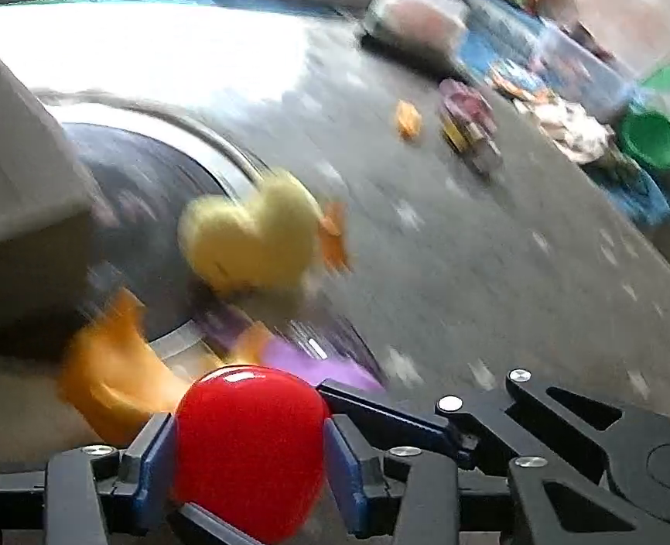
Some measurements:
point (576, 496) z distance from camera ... 0.084 meters
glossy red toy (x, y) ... (247, 441)
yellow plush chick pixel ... (255, 240)
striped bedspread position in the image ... not in this picture
